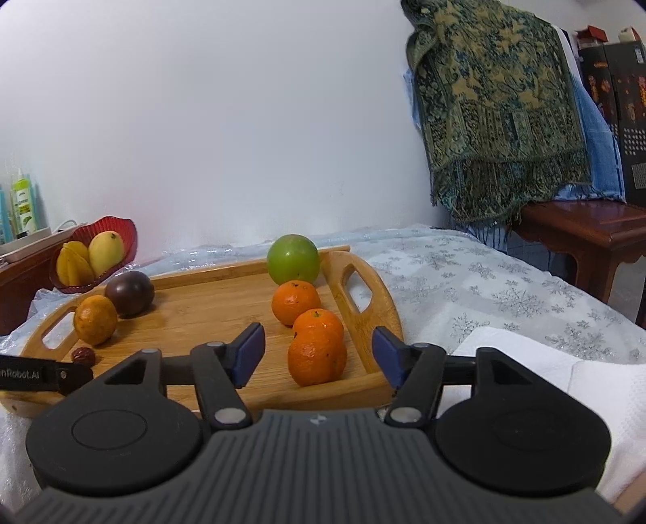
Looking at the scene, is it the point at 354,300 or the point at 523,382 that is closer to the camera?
the point at 523,382

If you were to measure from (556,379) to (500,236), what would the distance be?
549 millimetres

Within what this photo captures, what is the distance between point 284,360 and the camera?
0.213 metres

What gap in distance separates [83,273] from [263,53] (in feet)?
2.044

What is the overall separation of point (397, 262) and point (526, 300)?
0.590ft

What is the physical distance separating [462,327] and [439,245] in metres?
0.264

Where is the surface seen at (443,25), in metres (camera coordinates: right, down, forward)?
(0.308, -0.581, 0.540)

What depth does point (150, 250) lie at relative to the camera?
0.707 meters

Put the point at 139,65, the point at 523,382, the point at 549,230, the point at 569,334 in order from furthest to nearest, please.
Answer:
1. the point at 139,65
2. the point at 549,230
3. the point at 569,334
4. the point at 523,382

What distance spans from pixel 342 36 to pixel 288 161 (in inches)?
14.20

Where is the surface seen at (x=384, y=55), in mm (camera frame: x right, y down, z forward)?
(162, -515, 628)

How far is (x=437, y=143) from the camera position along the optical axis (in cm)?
65.5

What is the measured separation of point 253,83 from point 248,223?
13.63 inches

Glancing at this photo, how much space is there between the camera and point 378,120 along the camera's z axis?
680 millimetres

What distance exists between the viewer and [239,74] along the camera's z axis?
2.001ft

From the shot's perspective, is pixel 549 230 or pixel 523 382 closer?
pixel 523 382

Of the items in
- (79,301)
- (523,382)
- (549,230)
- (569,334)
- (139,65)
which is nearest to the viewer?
(523,382)

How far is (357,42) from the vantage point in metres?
0.612

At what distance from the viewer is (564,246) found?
17.79 inches

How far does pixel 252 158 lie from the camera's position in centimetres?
67.6

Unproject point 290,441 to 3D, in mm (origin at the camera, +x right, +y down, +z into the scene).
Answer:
(-6, 35, 49)

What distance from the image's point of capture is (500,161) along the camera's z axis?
0.604 meters

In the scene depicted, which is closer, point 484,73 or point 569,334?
point 569,334
